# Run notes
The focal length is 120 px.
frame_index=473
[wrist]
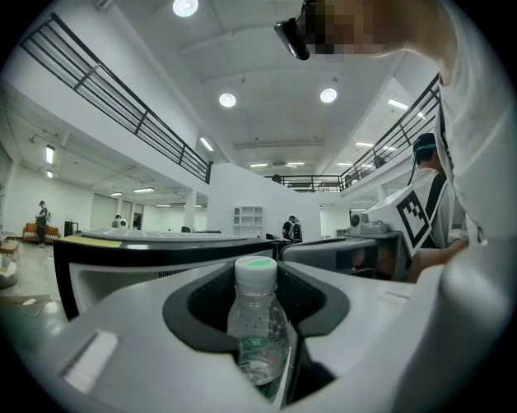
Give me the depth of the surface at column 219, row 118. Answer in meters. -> 4.84
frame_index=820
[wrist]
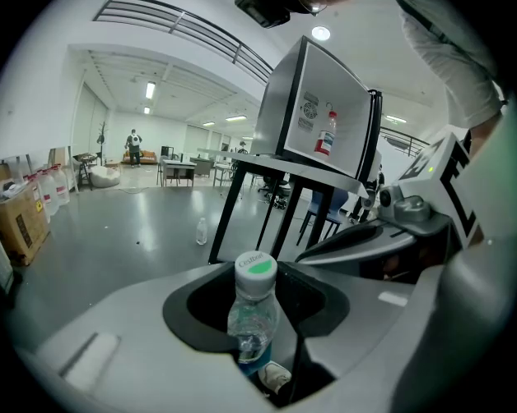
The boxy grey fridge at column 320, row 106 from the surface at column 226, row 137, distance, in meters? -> 6.00
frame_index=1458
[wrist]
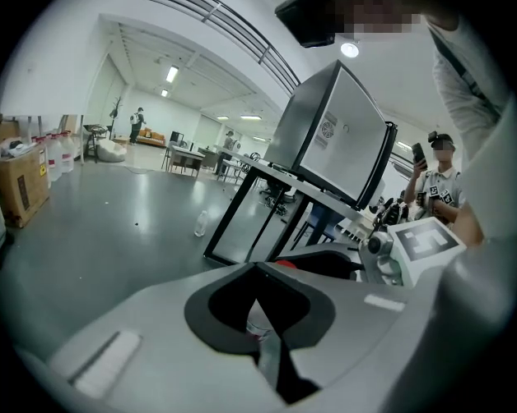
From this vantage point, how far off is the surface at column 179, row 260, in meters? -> 0.72
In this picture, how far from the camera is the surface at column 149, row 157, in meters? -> 3.10
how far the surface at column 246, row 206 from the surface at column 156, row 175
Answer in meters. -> 1.70
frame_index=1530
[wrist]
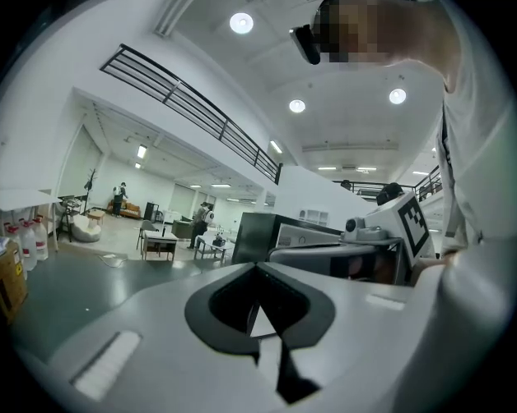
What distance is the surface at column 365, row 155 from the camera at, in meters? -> 5.48
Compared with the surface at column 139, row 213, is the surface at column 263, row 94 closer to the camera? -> Yes
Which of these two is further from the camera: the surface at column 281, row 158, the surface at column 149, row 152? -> surface at column 281, row 158
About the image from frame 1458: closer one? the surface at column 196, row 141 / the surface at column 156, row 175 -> surface at column 156, row 175
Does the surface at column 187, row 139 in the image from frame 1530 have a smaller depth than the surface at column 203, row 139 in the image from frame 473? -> Yes
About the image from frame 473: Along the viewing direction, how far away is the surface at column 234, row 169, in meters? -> 4.69
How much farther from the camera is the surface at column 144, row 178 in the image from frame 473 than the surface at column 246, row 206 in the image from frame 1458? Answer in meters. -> 0.74
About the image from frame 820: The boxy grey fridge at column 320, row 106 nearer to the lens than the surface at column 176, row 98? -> Yes
